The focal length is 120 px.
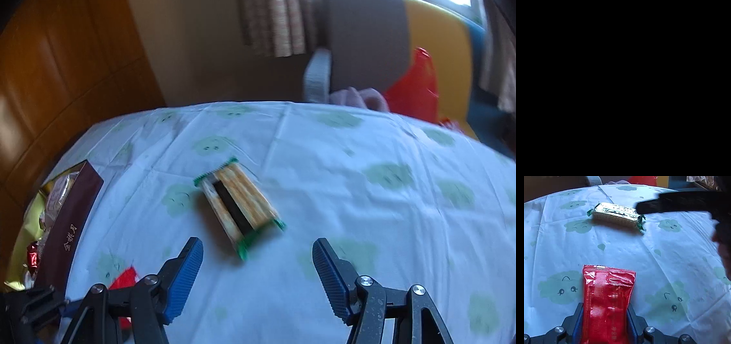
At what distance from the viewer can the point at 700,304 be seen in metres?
0.138

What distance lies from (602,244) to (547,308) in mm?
116

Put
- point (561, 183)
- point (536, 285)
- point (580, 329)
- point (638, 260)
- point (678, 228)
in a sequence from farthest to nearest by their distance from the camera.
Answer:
1. point (561, 183)
2. point (678, 228)
3. point (638, 260)
4. point (536, 285)
5. point (580, 329)

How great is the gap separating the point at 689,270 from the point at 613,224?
0.493 ft

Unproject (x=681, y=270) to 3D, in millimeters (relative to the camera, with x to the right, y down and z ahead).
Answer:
(81, 14, 171)

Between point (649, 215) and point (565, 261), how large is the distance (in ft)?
0.657

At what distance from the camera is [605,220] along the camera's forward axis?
219 mm

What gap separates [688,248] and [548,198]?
377 millimetres

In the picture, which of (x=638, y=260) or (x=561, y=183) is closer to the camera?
(x=638, y=260)

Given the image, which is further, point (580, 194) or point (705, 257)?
point (580, 194)

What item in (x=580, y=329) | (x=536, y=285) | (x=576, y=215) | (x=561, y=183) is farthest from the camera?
(x=561, y=183)

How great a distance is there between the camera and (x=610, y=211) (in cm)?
21.8

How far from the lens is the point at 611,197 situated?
11.63 inches

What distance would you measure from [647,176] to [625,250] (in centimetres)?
63.5

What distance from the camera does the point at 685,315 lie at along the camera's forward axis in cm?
12.6

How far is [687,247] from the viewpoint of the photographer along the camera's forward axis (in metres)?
0.209

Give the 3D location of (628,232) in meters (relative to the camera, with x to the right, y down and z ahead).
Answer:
(0.002, -0.047, 0.208)

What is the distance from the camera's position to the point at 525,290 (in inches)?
4.24

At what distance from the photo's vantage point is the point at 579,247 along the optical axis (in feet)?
0.558

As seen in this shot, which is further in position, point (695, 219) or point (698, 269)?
point (695, 219)

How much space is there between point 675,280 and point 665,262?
31mm

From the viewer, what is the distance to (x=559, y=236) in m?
0.180

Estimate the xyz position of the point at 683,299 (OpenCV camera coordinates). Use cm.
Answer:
(7.3, 4.7, 14.0)
